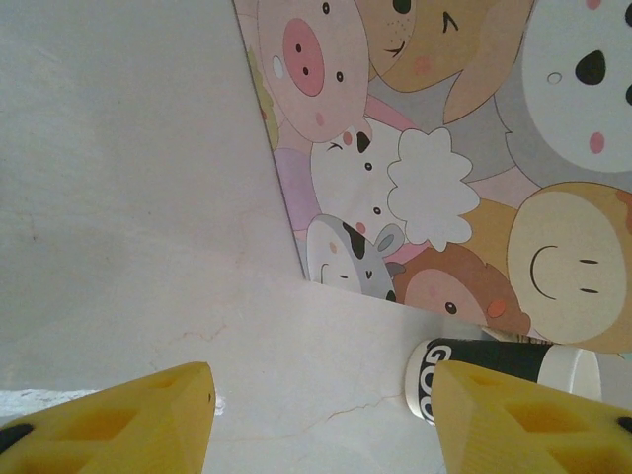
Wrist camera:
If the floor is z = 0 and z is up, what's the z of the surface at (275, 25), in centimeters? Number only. 2.1
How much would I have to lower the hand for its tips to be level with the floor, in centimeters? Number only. 9.3
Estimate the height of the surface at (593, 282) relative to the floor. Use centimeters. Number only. 13.2
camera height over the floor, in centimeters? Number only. 15.6
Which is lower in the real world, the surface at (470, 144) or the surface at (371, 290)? surface at (371, 290)
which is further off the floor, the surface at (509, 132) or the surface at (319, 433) surface at (509, 132)
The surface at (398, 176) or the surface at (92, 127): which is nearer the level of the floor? surface at (92, 127)
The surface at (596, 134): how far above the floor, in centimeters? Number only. 13.1
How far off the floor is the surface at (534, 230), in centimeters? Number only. 11.6
